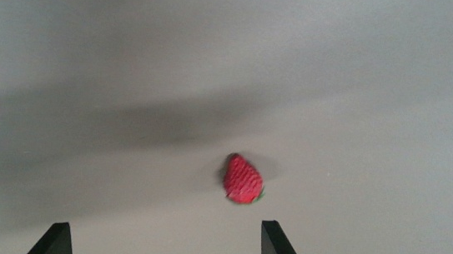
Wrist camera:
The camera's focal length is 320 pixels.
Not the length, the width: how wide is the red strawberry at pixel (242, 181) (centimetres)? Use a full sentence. A gripper closing on the red strawberry at pixel (242, 181) needs an opening of about 2.9 cm.
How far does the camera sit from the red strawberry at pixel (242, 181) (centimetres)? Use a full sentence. The red strawberry at pixel (242, 181) appears at a camera distance of 24.3 cm.
